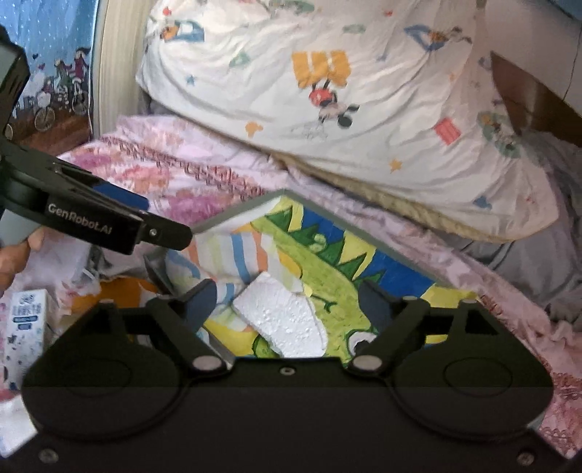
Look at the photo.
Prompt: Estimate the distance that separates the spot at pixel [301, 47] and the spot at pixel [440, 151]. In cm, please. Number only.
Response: 33.8

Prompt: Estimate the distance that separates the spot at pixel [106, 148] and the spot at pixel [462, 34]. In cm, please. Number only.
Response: 91.4

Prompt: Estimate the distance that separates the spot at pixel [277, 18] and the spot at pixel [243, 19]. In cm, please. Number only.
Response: 8.5

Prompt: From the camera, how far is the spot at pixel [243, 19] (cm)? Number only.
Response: 55.6

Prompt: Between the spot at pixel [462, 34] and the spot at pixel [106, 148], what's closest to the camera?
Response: spot at pixel [106, 148]

